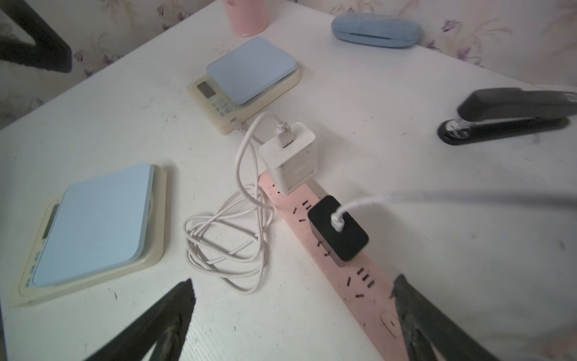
> If a gripper meant to grasp the rightmost of the black stapler or the pale blue platform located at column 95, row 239 in the image slipped onto the other one, which did it end up grasping?
The pale blue platform.
> Along the image's horizontal, which way should someone push the pink power strip to move it toward the black stapler, left or right?
Right.
> For someone facing the camera, would it be right to tell them the pink power strip is on their left compared to the pale blue platform?
Yes.
